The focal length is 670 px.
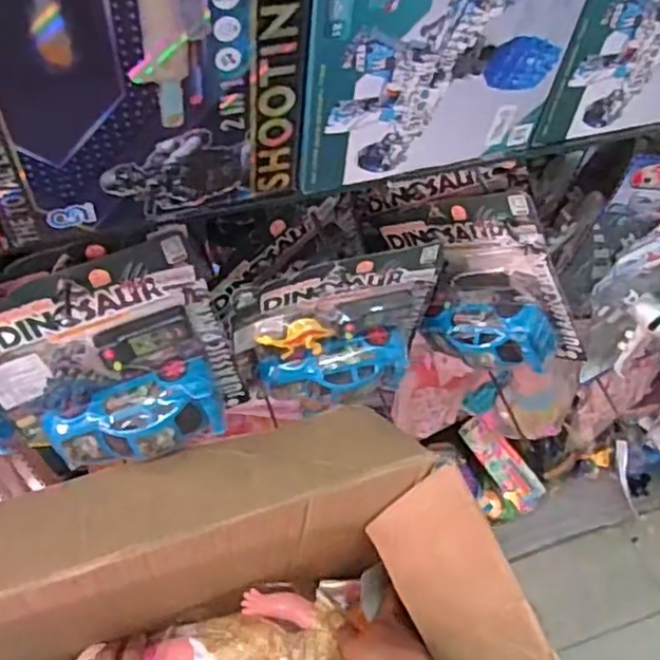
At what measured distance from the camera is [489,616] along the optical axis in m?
0.577

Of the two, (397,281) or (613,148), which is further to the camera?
(613,148)

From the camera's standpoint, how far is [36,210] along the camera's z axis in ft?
1.273

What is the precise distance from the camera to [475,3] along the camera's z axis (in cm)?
37.9

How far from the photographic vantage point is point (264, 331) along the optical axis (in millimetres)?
625

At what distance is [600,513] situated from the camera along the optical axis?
60.81 inches

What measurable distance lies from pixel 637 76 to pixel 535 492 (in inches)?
43.62

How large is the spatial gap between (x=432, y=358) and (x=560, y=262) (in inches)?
13.78

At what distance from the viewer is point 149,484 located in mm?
612

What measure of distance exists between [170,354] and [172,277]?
92 millimetres

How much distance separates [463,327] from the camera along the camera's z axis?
0.704 m

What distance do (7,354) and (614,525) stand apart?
56.27 inches

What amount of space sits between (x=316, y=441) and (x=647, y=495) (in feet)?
4.070

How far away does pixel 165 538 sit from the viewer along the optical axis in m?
0.547

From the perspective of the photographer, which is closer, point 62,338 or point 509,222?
point 62,338

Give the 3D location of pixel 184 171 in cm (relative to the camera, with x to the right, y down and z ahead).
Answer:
(-8.8, -9.6, 40.6)

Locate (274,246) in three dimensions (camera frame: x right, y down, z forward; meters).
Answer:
(-0.051, -0.077, 0.620)

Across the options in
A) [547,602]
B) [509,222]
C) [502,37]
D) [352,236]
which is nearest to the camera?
[502,37]

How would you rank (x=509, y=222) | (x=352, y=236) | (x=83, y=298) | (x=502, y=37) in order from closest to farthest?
(x=502, y=37) < (x=83, y=298) < (x=509, y=222) < (x=352, y=236)

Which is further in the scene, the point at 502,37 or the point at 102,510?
the point at 102,510

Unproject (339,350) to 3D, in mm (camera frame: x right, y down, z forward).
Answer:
(10, 20, 673)

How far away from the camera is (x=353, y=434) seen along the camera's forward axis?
2.120ft

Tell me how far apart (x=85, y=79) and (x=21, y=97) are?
0.102 feet
